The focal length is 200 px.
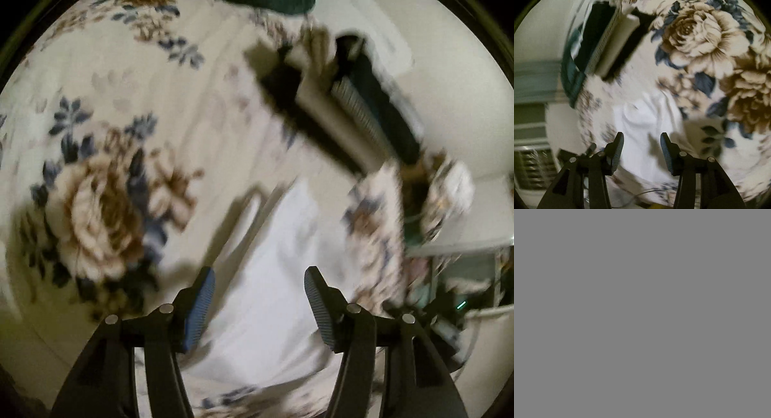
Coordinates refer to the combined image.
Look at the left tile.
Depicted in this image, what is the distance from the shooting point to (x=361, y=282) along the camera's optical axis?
350 millimetres

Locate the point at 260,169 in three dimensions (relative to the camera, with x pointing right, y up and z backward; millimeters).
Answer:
(3, 60, -237)

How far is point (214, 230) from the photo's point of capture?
0.19m

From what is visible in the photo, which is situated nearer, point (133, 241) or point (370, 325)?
point (370, 325)

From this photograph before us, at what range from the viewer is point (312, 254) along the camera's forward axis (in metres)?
0.26

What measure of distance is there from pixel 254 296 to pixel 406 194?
2.07m

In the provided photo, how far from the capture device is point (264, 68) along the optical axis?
0.28 m

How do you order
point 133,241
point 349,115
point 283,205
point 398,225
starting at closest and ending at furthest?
point 133,241
point 283,205
point 349,115
point 398,225

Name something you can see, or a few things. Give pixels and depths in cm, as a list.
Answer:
- floral bedspread (106,199): 12.9 cm
- small white garment (273,274): 20.4 cm

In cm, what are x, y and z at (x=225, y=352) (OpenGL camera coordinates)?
(-3.2, -12.8, -15.3)

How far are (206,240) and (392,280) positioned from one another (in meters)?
0.58

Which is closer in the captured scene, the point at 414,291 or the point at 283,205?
the point at 283,205

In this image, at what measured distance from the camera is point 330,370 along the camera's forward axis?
26.2 cm

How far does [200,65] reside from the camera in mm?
199

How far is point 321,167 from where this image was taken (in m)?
0.32

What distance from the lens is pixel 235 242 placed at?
0.648ft

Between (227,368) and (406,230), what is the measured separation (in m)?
2.20

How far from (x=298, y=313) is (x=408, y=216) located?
1.82m
